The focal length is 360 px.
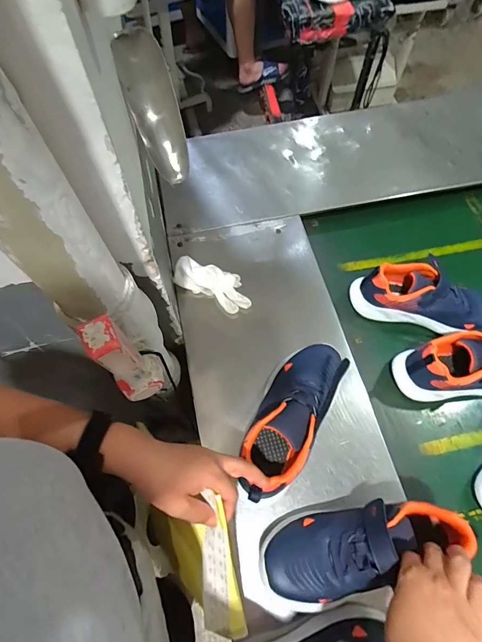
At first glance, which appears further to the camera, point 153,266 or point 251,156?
point 251,156

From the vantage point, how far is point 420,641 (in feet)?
1.009

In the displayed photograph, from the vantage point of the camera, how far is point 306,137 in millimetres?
840

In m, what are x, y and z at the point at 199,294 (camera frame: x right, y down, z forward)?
(-0.075, -0.048, 0.642)

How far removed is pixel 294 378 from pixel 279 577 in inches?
9.42

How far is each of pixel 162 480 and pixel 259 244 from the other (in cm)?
49.3

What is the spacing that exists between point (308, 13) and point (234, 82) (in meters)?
1.113

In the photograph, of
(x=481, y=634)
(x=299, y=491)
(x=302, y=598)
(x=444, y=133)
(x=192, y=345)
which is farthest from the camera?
(x=444, y=133)

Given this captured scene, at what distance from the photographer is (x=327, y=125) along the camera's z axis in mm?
853

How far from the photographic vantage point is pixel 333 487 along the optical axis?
0.517 m

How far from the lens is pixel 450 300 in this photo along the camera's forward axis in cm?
61.0

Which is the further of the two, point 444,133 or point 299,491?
point 444,133

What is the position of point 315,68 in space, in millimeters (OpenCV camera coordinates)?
(377, -1285, 1800)

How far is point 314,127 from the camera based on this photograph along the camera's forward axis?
2.805ft

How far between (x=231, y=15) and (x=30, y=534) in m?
2.017

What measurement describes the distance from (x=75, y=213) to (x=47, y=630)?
243 mm

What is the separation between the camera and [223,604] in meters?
0.424

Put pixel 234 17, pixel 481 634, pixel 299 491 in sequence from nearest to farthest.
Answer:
pixel 481 634, pixel 299 491, pixel 234 17

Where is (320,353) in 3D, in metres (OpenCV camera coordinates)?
(0.120, 0.048, 0.551)

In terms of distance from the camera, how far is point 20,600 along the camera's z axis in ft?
0.639

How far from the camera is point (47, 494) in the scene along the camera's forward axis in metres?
0.250

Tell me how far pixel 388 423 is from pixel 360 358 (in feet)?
0.382

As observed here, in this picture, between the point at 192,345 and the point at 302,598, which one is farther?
the point at 192,345
